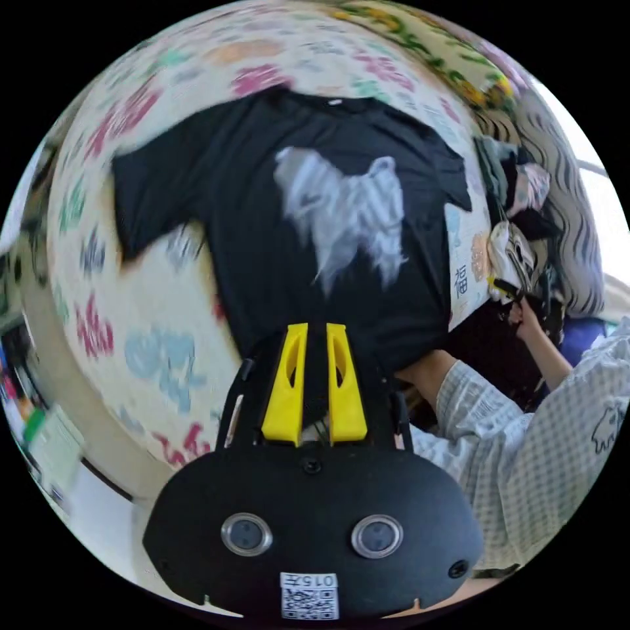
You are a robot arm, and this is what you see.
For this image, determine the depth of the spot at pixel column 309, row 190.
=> roughly 9.3 inches
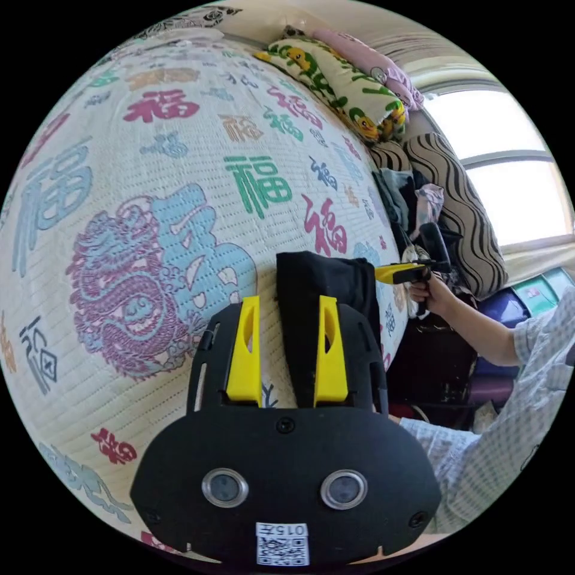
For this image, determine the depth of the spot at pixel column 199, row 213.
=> roughly 5.6 inches
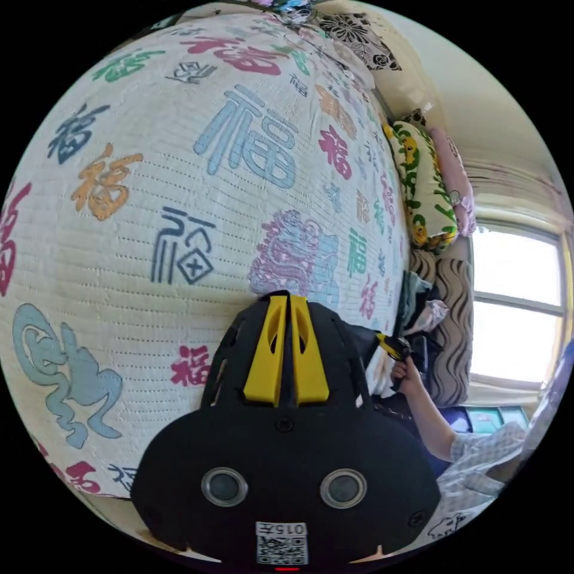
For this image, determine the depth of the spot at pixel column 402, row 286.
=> roughly 30.4 inches
